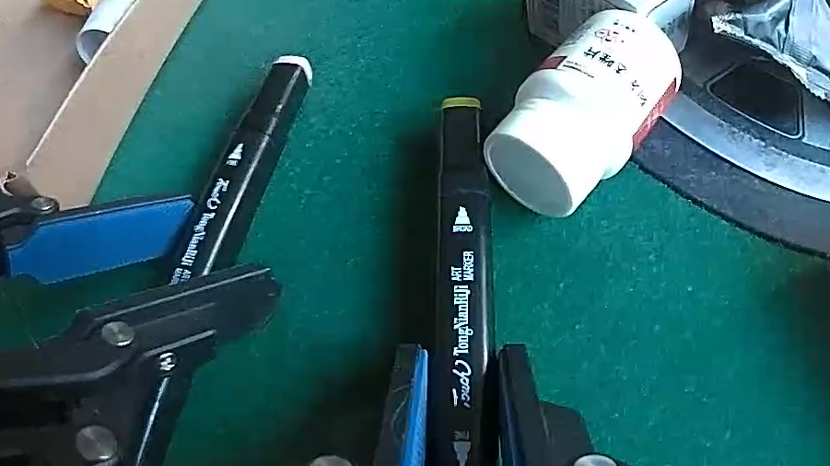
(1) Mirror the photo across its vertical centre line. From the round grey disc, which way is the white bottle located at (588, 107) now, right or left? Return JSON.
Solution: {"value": "right"}
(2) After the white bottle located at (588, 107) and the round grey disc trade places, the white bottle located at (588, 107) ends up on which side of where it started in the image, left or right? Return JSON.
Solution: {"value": "right"}
